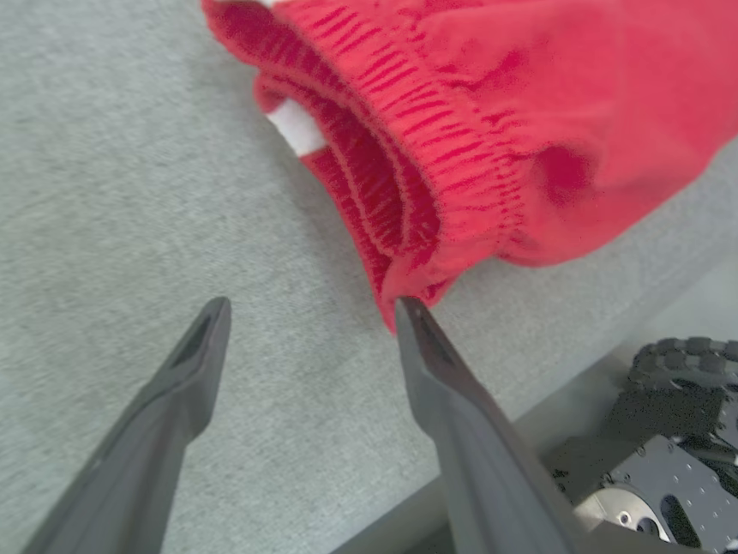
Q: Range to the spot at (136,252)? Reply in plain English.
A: I'd estimate 10.9cm.
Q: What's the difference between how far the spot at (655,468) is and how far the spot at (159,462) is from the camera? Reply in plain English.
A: Estimated 32.7cm.
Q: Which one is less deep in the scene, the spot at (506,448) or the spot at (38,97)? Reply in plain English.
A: Going with the spot at (506,448).
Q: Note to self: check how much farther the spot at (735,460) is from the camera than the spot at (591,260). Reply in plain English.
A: Looks like 22.1cm.
